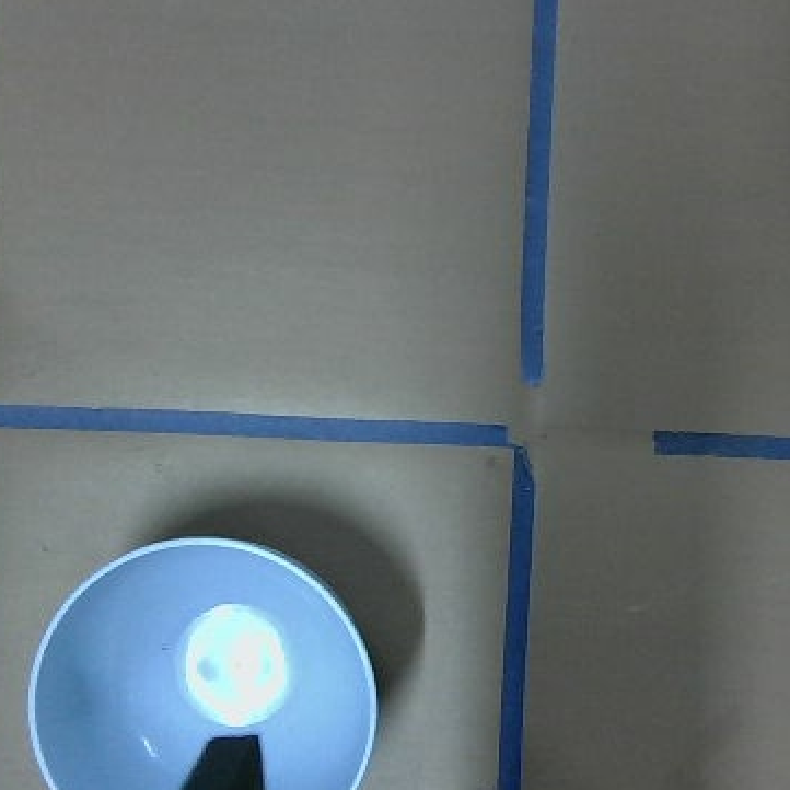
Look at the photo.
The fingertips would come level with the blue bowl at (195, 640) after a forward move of 28.0 cm.
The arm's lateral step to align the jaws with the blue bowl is 14.7 cm to the left.
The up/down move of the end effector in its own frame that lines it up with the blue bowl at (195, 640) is 8.7 cm down.
